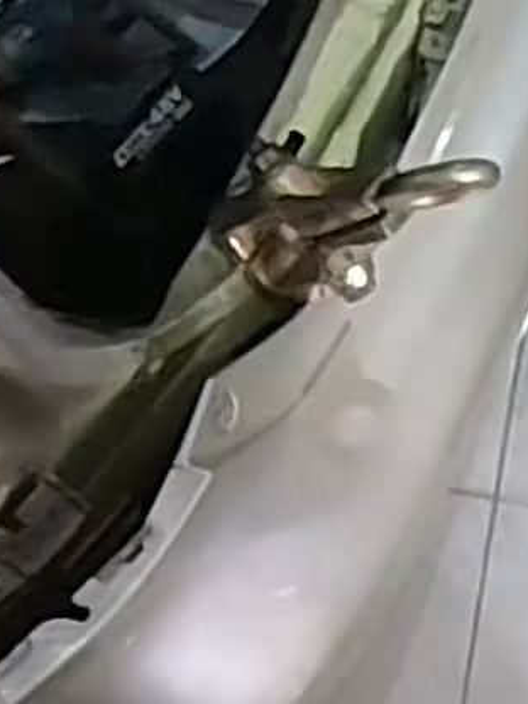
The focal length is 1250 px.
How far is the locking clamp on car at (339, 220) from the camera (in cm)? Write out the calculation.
Edges: (246, 161), (500, 180)
Actual size: about 15.3 cm
Size in pixels = sqrt((500 - 246)^2 + (180 - 161)^2) = 255 px
Distance = focal length * actual size / size in pixels = 1250 * 15.3 / 255 = 75.0 cm
